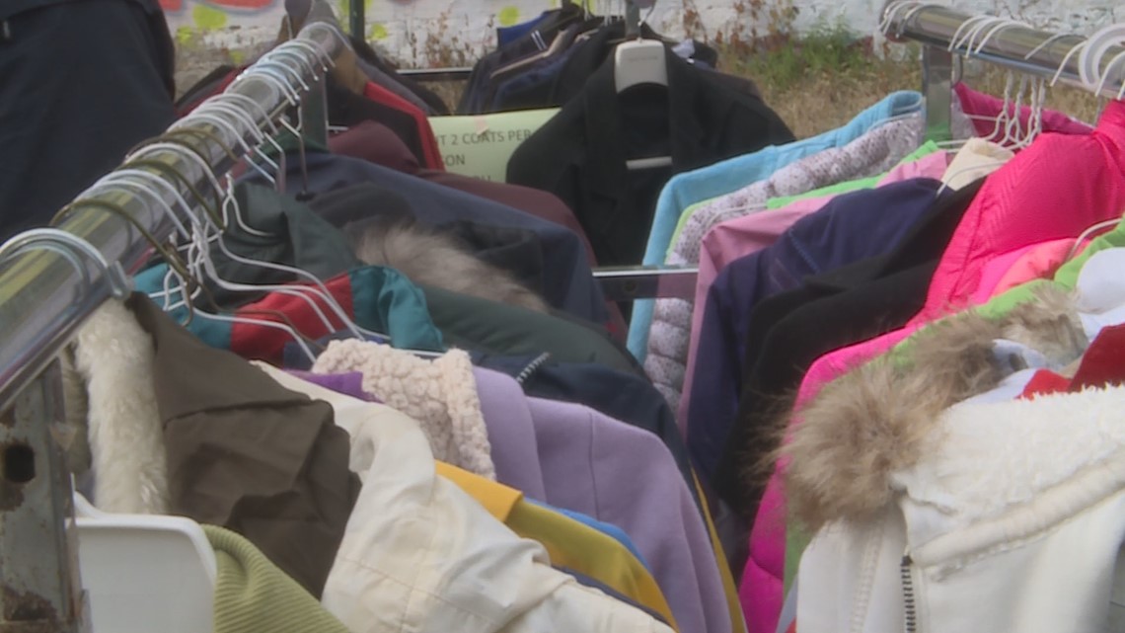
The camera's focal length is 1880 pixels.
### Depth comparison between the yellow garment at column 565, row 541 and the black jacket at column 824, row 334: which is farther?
The black jacket

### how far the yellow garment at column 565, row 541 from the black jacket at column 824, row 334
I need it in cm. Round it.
52 cm

